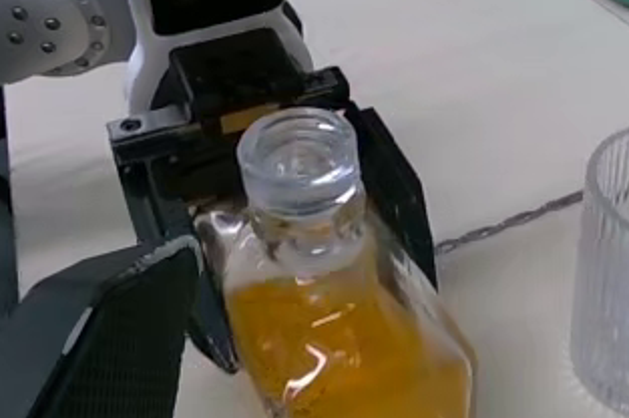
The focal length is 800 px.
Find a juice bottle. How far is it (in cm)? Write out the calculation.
Position in the image: (356, 358)
Endpoints: (256, 390), (455, 328)
Size in pixels = √((455 - 256)² + (390 - 328)²) = 208 px
Actual size ≈ 5.0 cm
Distance = focal length · actual size / size in pixels = 800 · 5.0 / 208 = 19.2 cm
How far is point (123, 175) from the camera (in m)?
0.233
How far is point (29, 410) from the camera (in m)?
0.060
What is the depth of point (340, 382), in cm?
18.1
